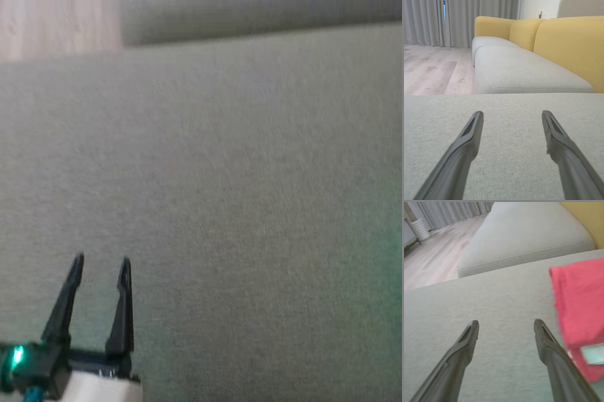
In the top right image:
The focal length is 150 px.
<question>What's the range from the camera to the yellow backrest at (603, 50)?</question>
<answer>71.1 centimetres</answer>
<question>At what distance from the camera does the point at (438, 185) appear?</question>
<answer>5.7 centimetres</answer>
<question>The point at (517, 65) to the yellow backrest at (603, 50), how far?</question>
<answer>43.6 centimetres</answer>
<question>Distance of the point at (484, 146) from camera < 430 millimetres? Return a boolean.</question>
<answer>true</answer>
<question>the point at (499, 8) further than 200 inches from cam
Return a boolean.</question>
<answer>false</answer>
